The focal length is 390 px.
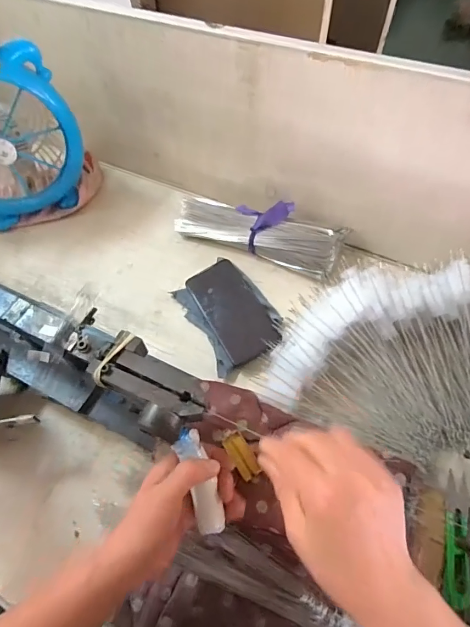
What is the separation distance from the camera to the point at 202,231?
0.635 meters

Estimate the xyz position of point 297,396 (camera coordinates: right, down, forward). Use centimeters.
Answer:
(7.7, 10.1, 47.9)

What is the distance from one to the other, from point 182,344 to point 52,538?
0.273 metres

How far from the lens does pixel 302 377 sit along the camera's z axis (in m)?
0.480

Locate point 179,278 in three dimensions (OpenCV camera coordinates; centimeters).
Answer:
(-8.6, -5.5, 60.7)

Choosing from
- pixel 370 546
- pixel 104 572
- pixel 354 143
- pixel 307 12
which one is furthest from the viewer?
pixel 307 12

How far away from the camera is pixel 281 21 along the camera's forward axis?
1.408 meters

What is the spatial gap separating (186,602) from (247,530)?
0.295 feet

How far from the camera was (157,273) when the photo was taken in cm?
62.3

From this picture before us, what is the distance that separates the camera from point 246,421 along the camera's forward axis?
1.432ft

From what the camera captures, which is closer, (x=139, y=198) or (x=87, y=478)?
(x=87, y=478)

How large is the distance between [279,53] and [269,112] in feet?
0.258

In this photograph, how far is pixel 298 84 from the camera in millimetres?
486

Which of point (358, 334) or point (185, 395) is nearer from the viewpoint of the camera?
point (185, 395)

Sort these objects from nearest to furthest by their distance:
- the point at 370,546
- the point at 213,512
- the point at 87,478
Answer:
the point at 370,546, the point at 213,512, the point at 87,478

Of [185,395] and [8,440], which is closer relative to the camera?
[185,395]

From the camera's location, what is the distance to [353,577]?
0.770 feet

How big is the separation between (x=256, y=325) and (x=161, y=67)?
1.320 ft

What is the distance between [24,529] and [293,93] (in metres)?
0.615

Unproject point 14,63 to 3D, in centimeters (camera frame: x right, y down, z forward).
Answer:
(-29.9, -33.9, 53.2)

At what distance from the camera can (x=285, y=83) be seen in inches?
19.20

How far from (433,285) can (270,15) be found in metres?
1.379

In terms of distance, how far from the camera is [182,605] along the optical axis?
39.5 cm
